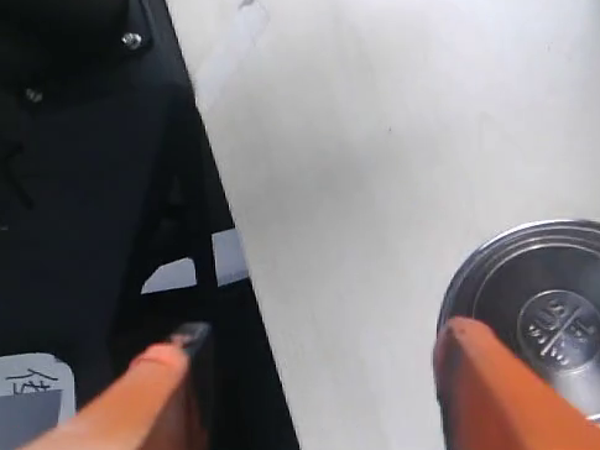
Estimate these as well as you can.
(1) Need to know the nearer one: the point at (395, 305) or the point at (186, 239).
[a] the point at (186, 239)
[b] the point at (395, 305)
Solution: b
(2) How far do you reckon the point at (395, 305) is from the point at (17, 205)?
[a] 26.3 cm
[b] 55.1 cm
Solution: a
(3) The point at (165, 41) or the point at (21, 393): which one is nearer the camera?
[a] the point at (21, 393)
[b] the point at (165, 41)
Solution: b
(4) How far back from the lens is the point at (17, 205)?
[a] 23.3 cm
[b] 41.2 cm
Solution: b
(5) What's the straight distance from the point at (116, 215) over to the point at (21, 393)?
[a] 16.7 cm
[b] 9.2 cm
Solution: a
